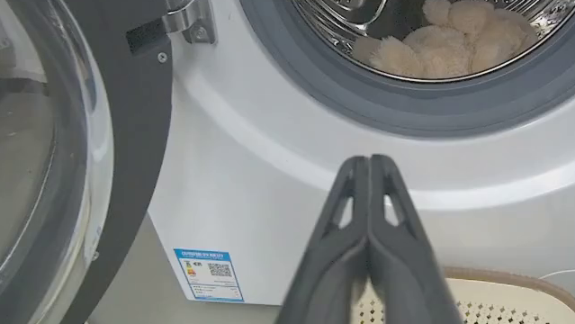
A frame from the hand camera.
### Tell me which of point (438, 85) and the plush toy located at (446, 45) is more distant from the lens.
The plush toy located at (446, 45) sits farther back.

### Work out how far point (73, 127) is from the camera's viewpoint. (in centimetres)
Close to 26.8 cm.

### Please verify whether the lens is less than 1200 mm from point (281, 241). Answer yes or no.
yes

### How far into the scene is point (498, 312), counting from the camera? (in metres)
Somewhere near 0.482 m.

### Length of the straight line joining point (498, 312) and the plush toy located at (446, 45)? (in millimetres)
Best guess: 331 mm.

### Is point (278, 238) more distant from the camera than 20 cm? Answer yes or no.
yes

